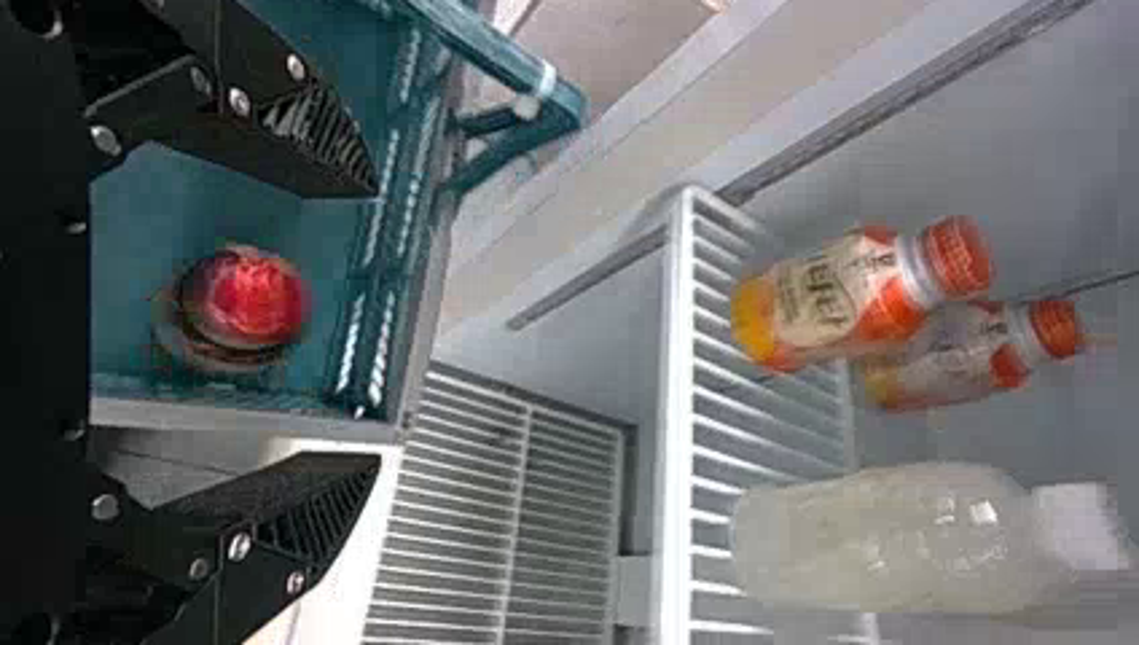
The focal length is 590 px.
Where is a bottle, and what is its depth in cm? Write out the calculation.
Position in the image: (839, 302)
Edge pixels: (839, 240), (883, 347)
Size in the image = √((883 - 839)² + (347 - 240)²) = 116 px
Physical size ≈ 6.2 cm
Distance = focal length × physical size / size in the image = 590 × 6.2 / 116 = 31.5 cm
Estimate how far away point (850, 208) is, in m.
0.40
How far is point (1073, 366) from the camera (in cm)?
46.7
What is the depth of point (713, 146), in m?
0.36
